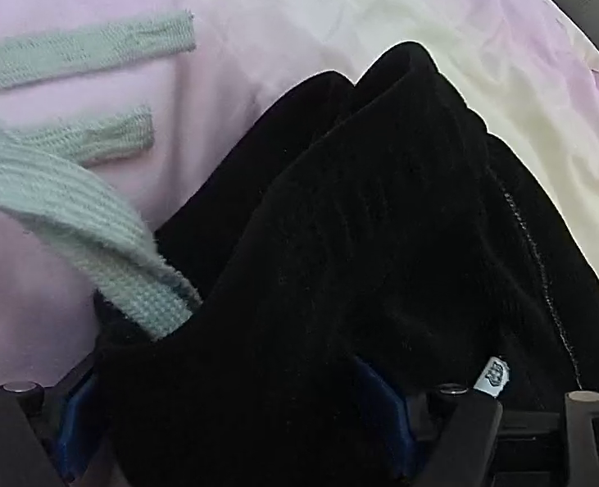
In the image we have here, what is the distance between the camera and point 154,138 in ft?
0.57

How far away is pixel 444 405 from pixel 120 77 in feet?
0.41

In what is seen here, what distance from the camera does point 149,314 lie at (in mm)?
126

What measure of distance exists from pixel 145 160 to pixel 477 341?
0.389ft

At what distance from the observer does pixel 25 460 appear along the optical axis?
0.241 feet

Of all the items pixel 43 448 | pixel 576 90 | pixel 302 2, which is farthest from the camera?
pixel 576 90

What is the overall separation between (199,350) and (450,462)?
5.9cm

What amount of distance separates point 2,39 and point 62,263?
6.3cm

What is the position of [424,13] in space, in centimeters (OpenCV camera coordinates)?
(8.0, -14.2, 36.0)

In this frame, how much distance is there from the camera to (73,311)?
13.0 centimetres

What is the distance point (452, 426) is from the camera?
0.09m

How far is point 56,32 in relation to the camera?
0.15 metres

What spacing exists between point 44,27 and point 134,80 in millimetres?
31

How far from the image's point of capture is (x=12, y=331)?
11.9 centimetres

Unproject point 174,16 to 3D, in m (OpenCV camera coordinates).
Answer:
(-0.041, -0.076, 0.194)

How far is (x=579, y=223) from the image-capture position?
0.41 m

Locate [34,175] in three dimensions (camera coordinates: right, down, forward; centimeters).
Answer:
(-5.2, -1.3, 11.3)

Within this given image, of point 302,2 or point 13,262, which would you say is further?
point 302,2

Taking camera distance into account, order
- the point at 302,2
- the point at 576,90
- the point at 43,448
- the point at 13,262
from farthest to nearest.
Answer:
the point at 576,90
the point at 302,2
the point at 13,262
the point at 43,448

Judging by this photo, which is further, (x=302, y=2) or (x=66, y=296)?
(x=302, y=2)

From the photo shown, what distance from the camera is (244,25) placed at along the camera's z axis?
0.23 meters

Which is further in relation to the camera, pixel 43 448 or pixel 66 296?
pixel 66 296
